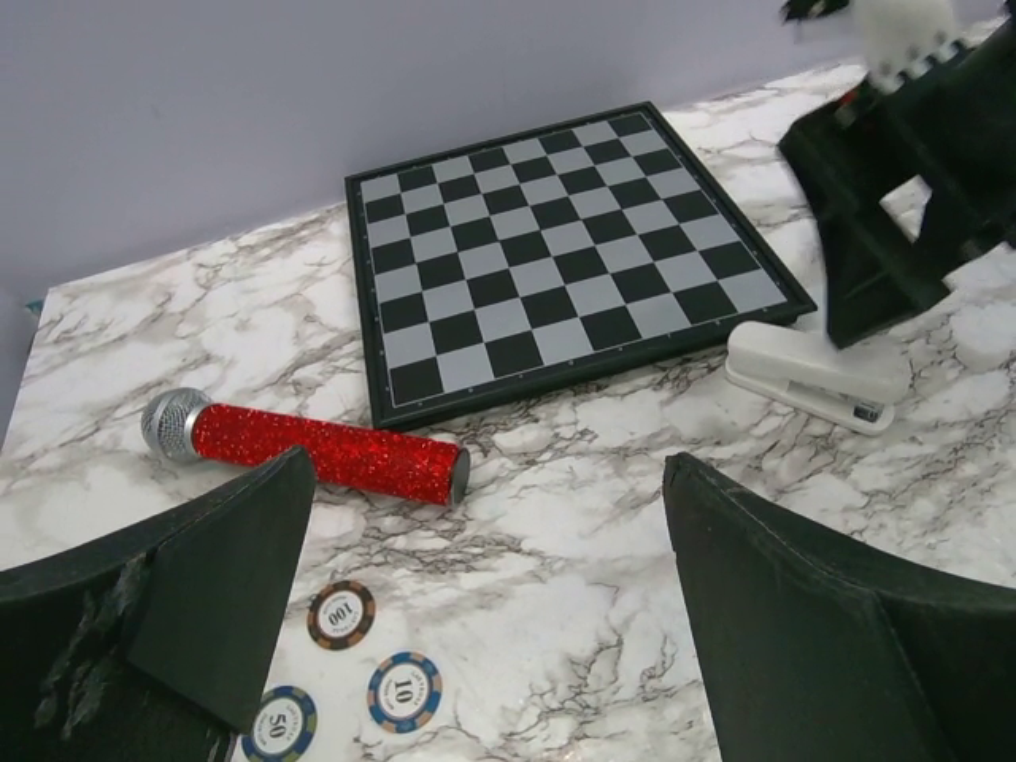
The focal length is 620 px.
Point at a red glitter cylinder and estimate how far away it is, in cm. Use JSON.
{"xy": [392, 464], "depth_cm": 37.9}
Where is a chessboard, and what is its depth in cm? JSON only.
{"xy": [534, 262], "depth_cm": 49.5}
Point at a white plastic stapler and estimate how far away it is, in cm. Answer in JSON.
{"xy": [851, 388], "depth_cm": 36.4}
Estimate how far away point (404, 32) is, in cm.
53.6
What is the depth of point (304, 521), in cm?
14.3
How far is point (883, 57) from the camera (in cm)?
27.4
